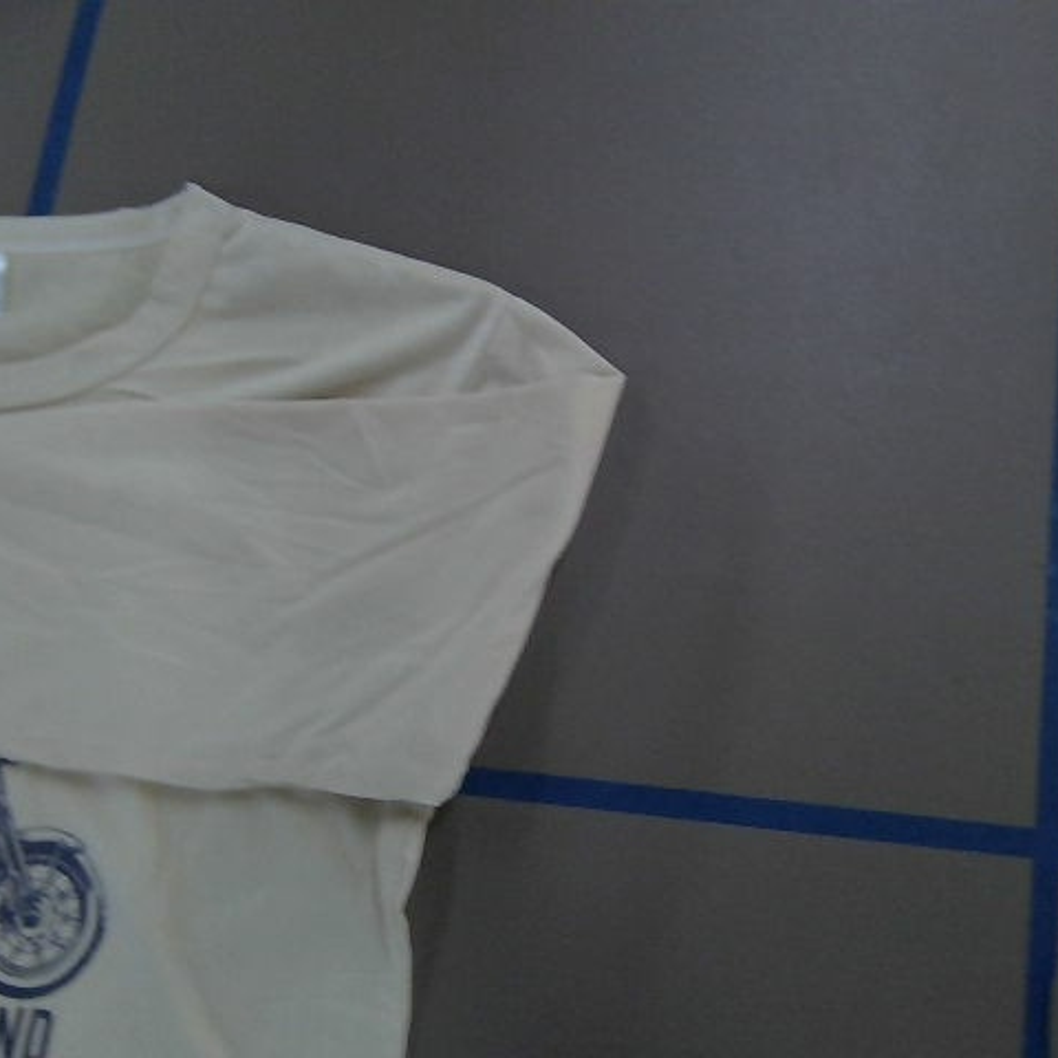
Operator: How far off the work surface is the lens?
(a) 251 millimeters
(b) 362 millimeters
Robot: b
